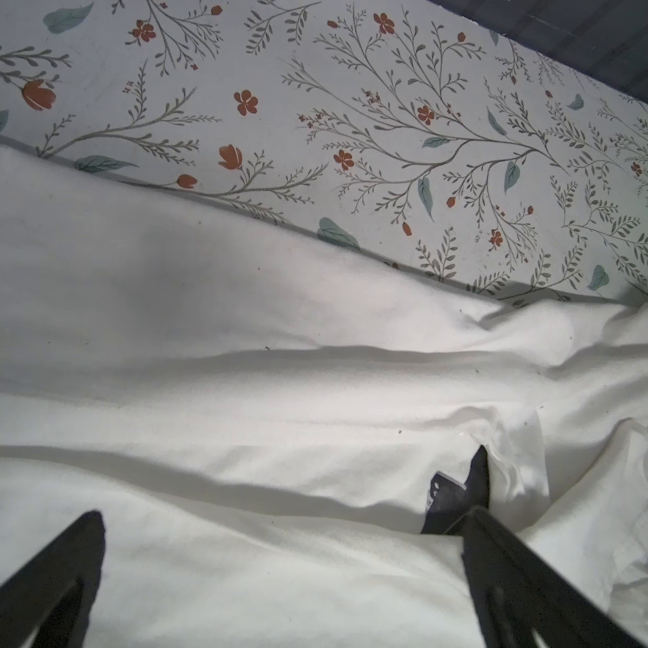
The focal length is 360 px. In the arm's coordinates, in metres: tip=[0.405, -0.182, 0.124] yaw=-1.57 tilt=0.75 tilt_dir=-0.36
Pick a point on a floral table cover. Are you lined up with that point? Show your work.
Floral table cover: at (373, 125)
Spot straight below the gripper: (215, 474)
Offset right in the picture ≈ 0.107 m
Offset up in the picture ≈ 0.223 m
Picture right, in the arm's axes = (cos(yaw), sin(yaw)) = (cos(-1.57), sin(-1.57)) = (0.001, -1.000)
Picture up, in the arm's axes = (-sin(yaw), cos(yaw)) = (1.000, 0.001)
Move = offset right × picture right + offset up × picture up = 0.107 × (0.001, -1.000) + 0.223 × (1.000, 0.001) = (0.223, -0.107) m
Target = tip + move = (0.405, -0.182) + (0.223, -0.107) = (0.628, -0.289) m
Distance to move = √(0.223² + (-0.107)²) = 0.247 m
Lined up (within 0.02 m)? 0.247 ≥ 0.02, so no
